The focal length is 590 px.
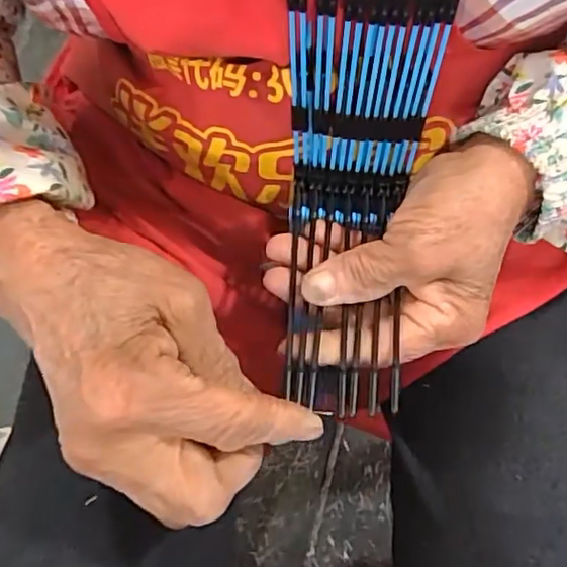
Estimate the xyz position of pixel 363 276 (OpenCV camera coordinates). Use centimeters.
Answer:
(3.5, -0.4, 25.1)

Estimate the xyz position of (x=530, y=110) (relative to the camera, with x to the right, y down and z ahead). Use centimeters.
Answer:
(11.1, -7.8, 24.6)

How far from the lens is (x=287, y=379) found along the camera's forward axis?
0.250 meters

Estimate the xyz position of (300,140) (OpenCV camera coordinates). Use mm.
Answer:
(9, -69, 279)

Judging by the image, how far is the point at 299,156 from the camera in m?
0.288

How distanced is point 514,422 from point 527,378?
0.023 meters

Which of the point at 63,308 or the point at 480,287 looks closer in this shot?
the point at 63,308

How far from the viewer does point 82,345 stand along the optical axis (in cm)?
20.6

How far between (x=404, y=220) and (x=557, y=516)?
167 millimetres

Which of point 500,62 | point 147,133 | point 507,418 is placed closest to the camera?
point 500,62

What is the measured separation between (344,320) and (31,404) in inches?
7.25

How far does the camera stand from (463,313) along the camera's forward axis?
0.806 ft

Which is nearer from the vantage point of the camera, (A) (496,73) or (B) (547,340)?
(A) (496,73)

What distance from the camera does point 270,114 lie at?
0.281 metres

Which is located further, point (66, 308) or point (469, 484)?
point (469, 484)

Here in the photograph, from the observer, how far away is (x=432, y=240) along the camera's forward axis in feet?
0.775

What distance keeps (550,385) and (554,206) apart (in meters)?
0.105

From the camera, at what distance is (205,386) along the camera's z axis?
20.9 cm

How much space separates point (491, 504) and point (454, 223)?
15.0cm

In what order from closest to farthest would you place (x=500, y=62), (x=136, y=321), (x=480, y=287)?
(x=136, y=321), (x=480, y=287), (x=500, y=62)

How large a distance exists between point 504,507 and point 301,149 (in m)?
0.203

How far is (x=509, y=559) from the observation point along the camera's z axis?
0.283 m

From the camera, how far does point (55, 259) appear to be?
22.6 cm
